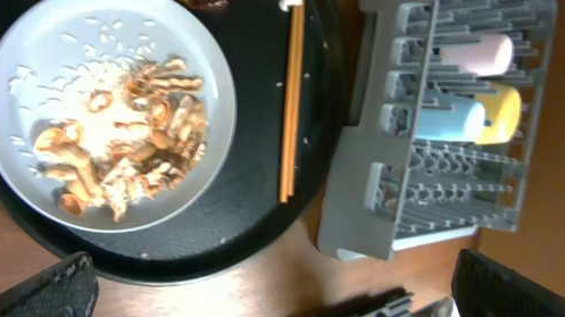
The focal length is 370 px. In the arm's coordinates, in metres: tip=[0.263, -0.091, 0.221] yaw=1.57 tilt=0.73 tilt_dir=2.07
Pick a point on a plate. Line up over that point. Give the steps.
Plate: pixel (26, 84)
Spot straight below the gripper: (84, 154)
Offset right in the picture: about -0.033 m
Offset up in the picture: about 0.051 m
Picture right, in the arm's axes = (cos(yaw), sin(yaw)) = (cos(1.57), sin(1.57)) = (0.001, 1.000)
Picture up, in the arm's axes = (-sin(yaw), cos(yaw)) = (-1.000, 0.001)
Move = offset right * picture right + offset up * picture up = -0.033 * (0.001, 1.000) + 0.051 * (-1.000, 0.001) = (-0.051, -0.033) m
Goal = tip + move = (0.263, -0.091) + (-0.051, -0.033) = (0.212, -0.124) m
Length of the move = sqrt((-0.051)^2 + (-0.033)^2) = 0.061 m
Lined up already (within 0.02 m)? 0.061 >= 0.02, so no
